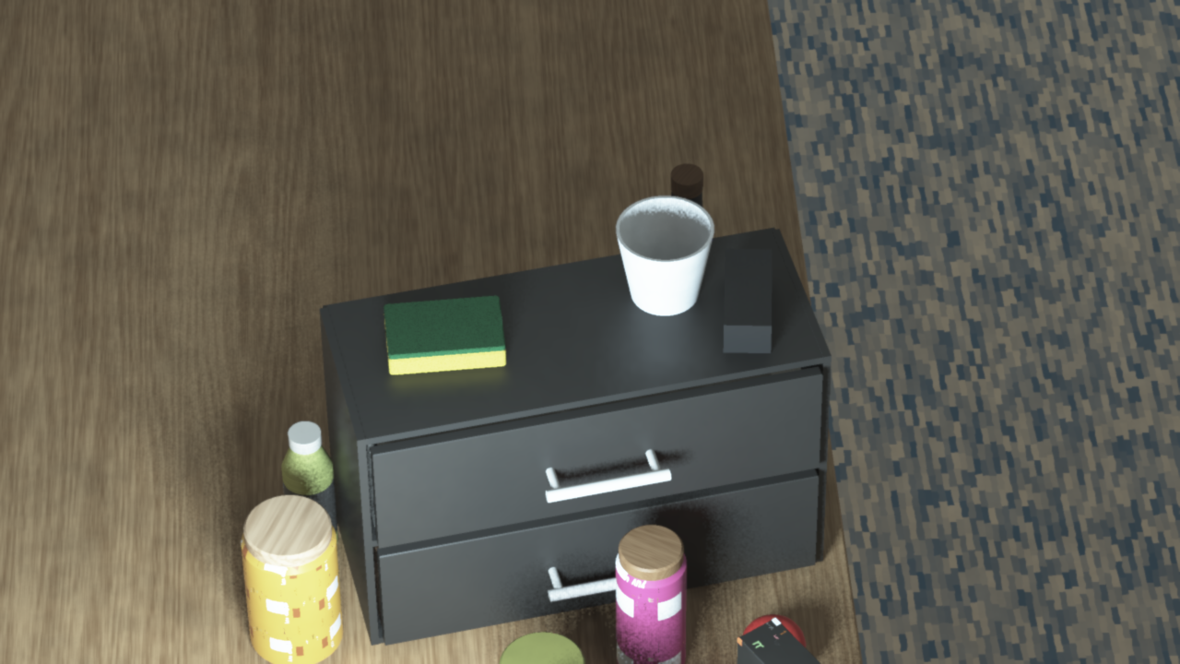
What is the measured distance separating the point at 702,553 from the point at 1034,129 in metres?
1.973

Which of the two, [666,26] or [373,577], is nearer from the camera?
[373,577]

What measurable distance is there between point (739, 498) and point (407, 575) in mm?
310

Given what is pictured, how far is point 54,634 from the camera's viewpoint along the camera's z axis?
3862mm

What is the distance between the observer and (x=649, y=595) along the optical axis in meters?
3.723

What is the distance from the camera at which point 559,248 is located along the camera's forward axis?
13.887 ft

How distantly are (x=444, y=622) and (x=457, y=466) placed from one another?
201 mm

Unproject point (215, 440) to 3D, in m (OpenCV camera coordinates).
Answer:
(-0.361, 0.104, 4.042)

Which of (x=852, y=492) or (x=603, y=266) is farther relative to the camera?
(x=852, y=492)

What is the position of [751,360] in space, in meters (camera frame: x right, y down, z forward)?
(0.144, 0.025, 3.731)

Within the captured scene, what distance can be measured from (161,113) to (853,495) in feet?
3.962

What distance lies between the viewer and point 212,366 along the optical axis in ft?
13.500

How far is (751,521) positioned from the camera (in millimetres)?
3840

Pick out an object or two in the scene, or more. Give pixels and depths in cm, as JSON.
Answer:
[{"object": "jar", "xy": [651, 597], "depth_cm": 372.4}]

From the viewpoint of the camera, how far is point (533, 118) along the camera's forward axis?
4.377 metres

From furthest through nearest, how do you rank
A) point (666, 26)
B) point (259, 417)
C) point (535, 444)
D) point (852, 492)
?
point (852, 492), point (666, 26), point (259, 417), point (535, 444)

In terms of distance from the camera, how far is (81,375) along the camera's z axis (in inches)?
161.71

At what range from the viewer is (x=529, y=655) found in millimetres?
3656
